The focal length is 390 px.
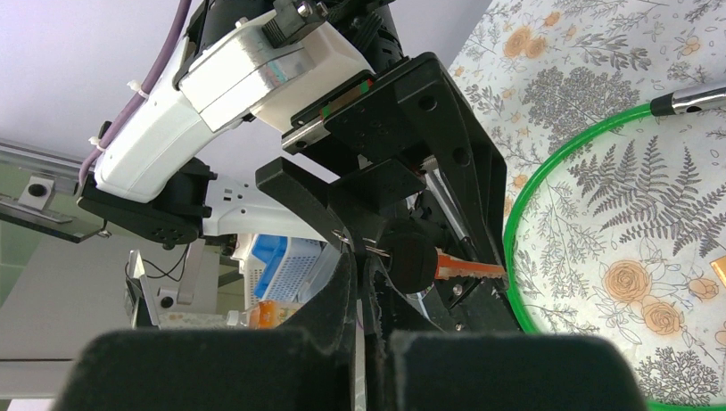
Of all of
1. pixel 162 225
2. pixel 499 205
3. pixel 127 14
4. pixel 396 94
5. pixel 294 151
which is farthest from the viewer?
pixel 127 14

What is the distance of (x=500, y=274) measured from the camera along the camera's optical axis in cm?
20.5

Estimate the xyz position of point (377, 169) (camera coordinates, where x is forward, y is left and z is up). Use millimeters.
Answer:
(223, -8, 20)

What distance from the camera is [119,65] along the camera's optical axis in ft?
2.047

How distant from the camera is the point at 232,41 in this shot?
0.521 ft

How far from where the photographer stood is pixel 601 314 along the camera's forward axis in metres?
0.365

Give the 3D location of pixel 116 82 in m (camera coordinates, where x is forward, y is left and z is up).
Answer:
(0.640, 0.410, 0.205)

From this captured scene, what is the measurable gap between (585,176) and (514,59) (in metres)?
0.224

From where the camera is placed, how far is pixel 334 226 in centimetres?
22.0

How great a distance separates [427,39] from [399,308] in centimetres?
70.4

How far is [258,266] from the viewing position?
3.891 ft

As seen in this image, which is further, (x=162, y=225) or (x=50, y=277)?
(x=50, y=277)

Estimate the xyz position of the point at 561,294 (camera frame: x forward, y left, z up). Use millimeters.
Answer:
(404, -211, -95)

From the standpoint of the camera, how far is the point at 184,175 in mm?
433

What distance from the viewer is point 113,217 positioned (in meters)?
0.377

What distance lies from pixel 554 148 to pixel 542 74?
0.110m

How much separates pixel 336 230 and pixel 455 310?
0.364 meters

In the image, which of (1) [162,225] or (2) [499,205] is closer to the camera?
(2) [499,205]

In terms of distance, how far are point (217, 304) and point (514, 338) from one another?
2707 mm

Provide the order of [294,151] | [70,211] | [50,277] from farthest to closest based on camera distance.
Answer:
[50,277]
[70,211]
[294,151]

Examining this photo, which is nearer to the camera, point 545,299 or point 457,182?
point 457,182

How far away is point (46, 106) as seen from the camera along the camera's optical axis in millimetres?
646

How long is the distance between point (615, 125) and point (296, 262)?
72.6 cm
